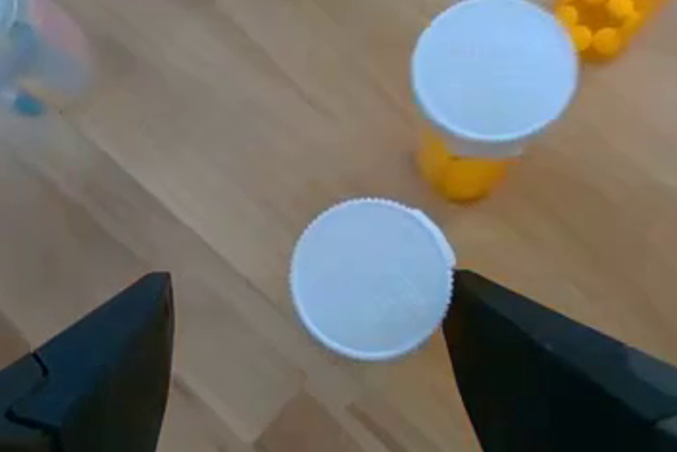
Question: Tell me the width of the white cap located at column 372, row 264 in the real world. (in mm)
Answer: 25

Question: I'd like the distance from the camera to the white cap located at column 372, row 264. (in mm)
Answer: 99

